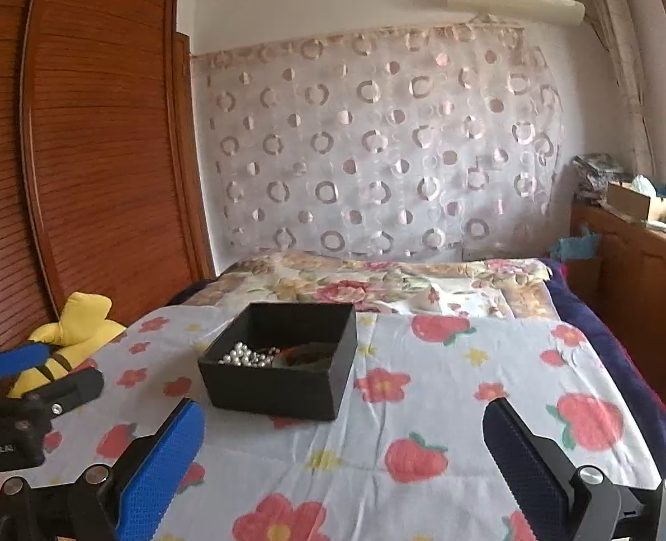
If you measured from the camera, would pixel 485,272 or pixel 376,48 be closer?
Pixel 485,272 is in front.
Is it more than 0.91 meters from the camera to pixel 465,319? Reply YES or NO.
NO.
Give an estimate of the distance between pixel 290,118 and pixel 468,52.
My estimate is 1.19 meters.
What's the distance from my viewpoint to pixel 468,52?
Close to 1.66 meters.
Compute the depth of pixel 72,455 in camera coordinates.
It's about 0.23 meters away.
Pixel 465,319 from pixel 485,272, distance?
approx 0.95 meters
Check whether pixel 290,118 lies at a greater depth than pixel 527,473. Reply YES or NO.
YES.
